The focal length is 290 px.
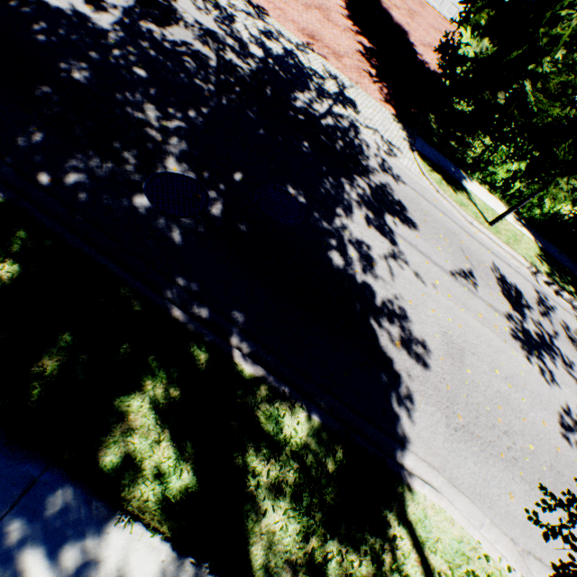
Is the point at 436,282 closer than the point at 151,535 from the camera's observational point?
No

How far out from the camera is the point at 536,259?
35.2 feet

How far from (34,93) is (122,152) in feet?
5.81

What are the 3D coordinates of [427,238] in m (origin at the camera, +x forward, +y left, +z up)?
(8.35, -4.03, 1.45)

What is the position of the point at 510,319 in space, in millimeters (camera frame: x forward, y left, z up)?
(8102, -6241, -873)

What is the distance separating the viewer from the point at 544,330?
8.58 metres

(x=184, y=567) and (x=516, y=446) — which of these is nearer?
(x=184, y=567)

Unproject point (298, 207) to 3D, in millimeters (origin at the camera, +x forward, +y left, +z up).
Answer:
(6625, -238, 1853)

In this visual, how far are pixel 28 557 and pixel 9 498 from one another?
54cm

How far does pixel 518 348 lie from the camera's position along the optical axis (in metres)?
7.56

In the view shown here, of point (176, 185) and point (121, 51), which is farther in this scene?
point (121, 51)

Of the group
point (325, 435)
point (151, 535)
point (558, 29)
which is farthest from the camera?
point (558, 29)

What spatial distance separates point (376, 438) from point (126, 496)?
3.53 meters

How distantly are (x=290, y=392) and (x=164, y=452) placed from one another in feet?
5.90

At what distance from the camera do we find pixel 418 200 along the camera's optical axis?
9.25 m

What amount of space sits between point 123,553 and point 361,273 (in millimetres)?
5669

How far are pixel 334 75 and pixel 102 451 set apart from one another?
13761 mm

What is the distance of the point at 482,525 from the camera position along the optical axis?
4664 mm

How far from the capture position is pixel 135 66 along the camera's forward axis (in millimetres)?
6652

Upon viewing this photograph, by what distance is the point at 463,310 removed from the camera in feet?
24.2

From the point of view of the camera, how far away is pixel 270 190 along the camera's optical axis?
21.4 ft

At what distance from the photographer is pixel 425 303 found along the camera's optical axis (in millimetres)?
6855

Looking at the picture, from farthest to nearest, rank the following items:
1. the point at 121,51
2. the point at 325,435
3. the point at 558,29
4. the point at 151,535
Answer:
the point at 558,29 → the point at 121,51 → the point at 325,435 → the point at 151,535
